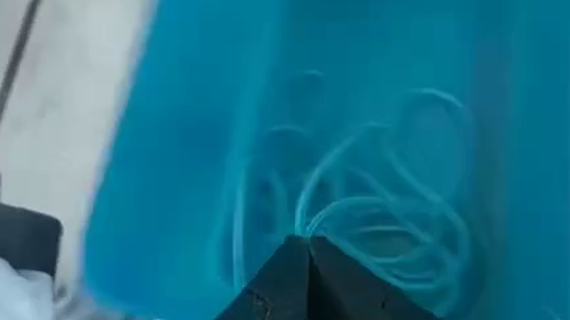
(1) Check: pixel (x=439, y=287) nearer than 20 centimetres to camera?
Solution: yep
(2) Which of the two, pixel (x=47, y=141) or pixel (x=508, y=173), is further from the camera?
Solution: pixel (x=47, y=141)
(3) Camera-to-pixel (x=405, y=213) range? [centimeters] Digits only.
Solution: 15.3
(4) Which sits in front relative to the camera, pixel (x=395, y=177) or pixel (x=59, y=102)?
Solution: pixel (x=395, y=177)
